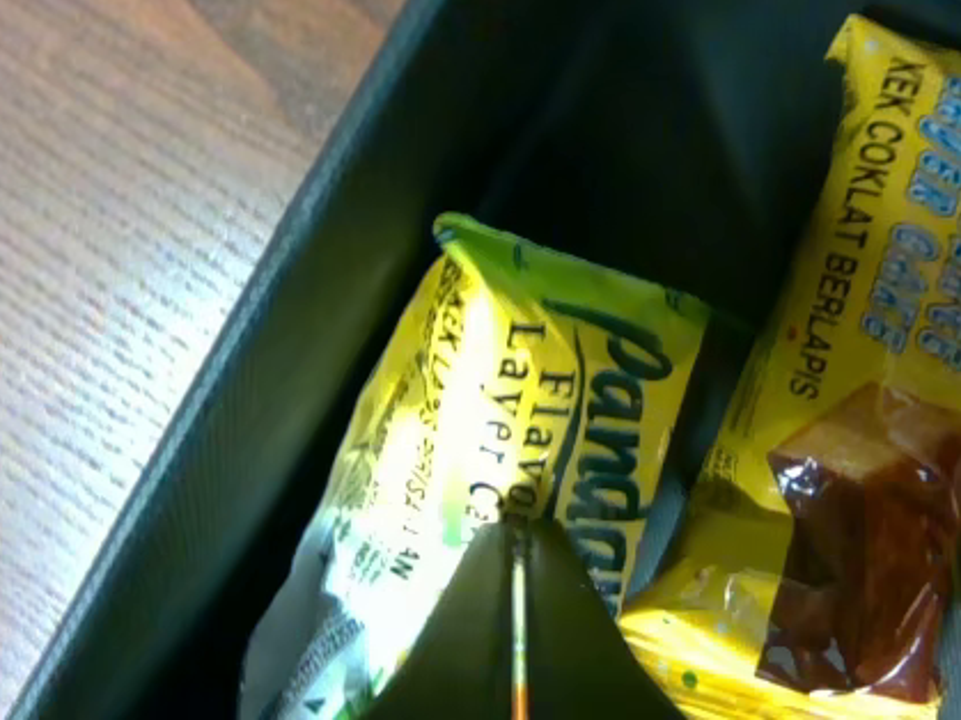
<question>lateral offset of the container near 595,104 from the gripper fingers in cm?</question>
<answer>It comes to 1.4 cm right.</answer>
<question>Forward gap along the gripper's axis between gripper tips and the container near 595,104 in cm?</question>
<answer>5.3 cm from the fingertips.</answer>
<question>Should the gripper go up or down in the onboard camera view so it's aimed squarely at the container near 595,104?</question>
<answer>Up, toward the container near 595,104.</answer>
